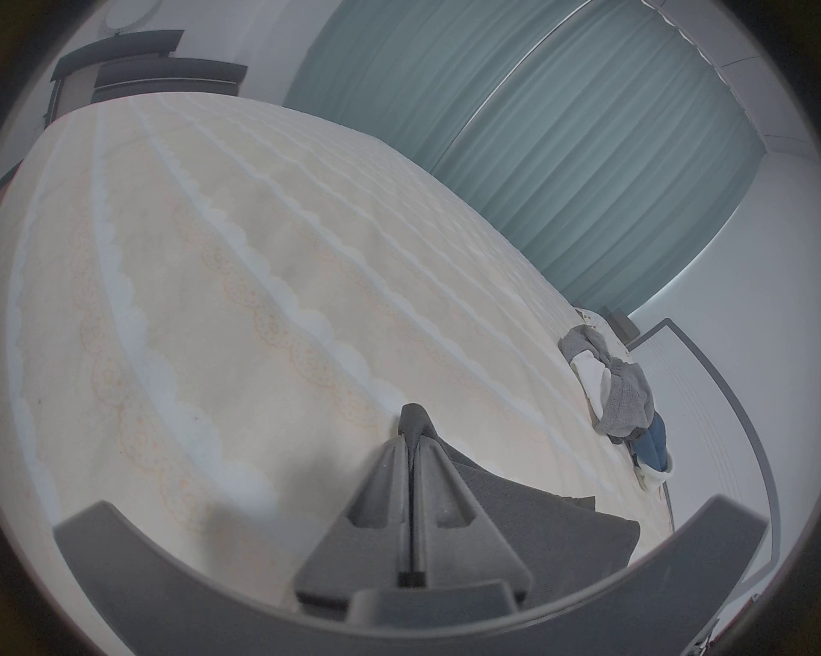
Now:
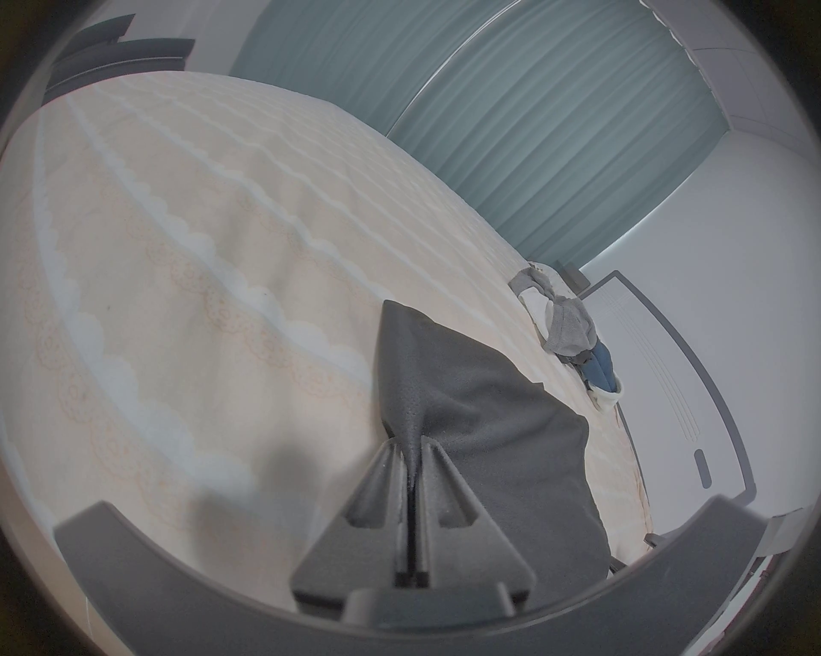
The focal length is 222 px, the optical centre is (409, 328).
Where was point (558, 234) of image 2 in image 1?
[607, 277]
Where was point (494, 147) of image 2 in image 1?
[540, 184]
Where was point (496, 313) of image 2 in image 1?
[544, 395]
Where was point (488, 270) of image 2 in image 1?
[537, 331]
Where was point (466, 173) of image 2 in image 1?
[513, 212]
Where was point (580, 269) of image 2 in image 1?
[629, 316]
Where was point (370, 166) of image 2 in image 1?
[406, 203]
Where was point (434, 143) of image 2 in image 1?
[480, 179]
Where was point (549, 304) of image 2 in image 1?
[606, 374]
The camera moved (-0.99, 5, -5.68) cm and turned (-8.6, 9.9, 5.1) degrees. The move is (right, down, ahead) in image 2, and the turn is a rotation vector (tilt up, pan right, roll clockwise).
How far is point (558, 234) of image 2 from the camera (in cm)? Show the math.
In image 1: (607, 277)
Lens distortion: too large to triangulate
Depth ≈ 137.5 cm
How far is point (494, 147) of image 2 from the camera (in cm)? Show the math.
In image 1: (540, 184)
Lens distortion: too large to triangulate
Depth ≈ 111.5 cm
